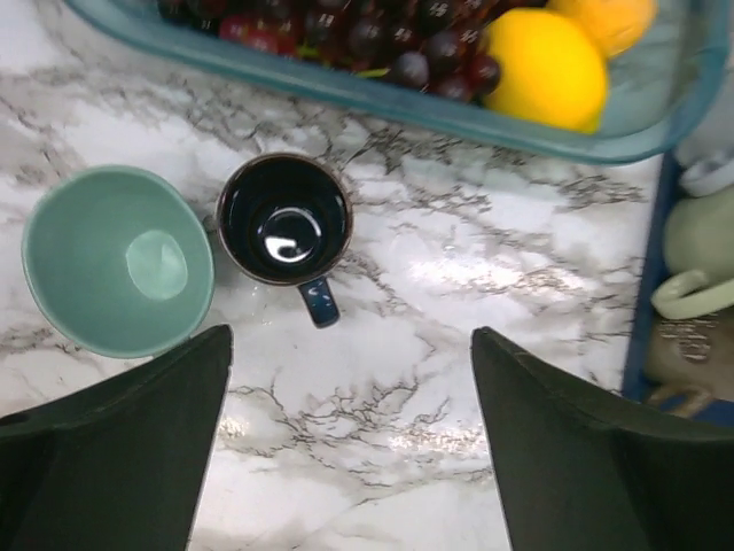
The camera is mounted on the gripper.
**Question:** If a reach ended at the blue mug at (283, 209) instead of the green cup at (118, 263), which way must the arm go to fix it, left or right?
**Answer:** left

**Question:** If the green cup and the blue mug at (283, 209) swapped places, which way would the green cup have to move across the image, left or right?
**Answer:** right

**Question:** Would the NumPy slice img[:, img.shape[1] // 2:] include the part of the tray at (666, 80)?
**Answer:** yes

